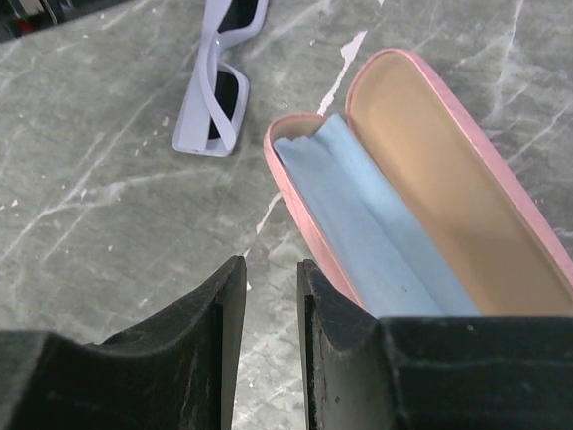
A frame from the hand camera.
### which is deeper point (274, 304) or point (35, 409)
point (274, 304)

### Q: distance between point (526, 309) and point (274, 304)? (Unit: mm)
137

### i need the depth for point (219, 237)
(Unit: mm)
254

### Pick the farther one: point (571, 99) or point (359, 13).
point (359, 13)

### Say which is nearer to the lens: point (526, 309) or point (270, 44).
point (526, 309)

